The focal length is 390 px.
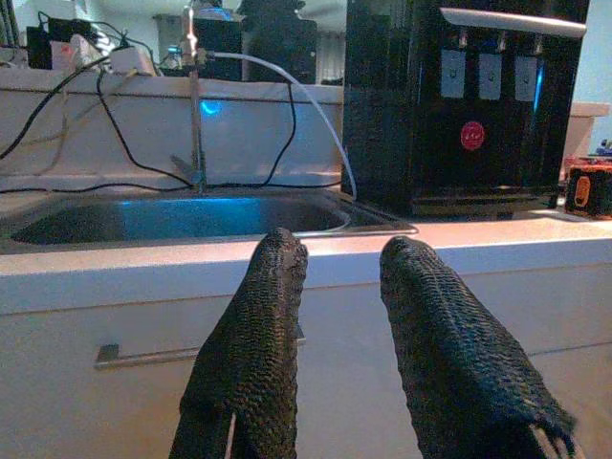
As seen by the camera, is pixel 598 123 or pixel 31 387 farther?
pixel 598 123

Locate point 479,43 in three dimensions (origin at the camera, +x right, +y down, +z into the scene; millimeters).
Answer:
(243, -265, 544)

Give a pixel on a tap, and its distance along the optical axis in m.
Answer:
(195, 104), 0.739 m

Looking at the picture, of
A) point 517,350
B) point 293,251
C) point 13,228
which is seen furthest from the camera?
point 13,228

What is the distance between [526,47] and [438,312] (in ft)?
2.120

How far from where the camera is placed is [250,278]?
80 millimetres

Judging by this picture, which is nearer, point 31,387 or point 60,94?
point 31,387

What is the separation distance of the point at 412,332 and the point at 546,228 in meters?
0.540

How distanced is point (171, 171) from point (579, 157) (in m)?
1.102

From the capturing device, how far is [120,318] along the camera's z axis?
1.113 ft

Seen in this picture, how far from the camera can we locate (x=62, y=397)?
1.126ft

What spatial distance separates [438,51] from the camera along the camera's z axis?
535 millimetres

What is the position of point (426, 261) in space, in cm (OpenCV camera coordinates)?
(2.5, 0.7, 8.2)

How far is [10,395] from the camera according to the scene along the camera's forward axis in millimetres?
331

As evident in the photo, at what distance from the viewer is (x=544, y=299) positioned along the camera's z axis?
477 millimetres

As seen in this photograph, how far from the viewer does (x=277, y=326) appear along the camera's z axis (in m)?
0.068

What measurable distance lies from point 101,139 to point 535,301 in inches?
30.27

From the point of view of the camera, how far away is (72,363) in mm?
338
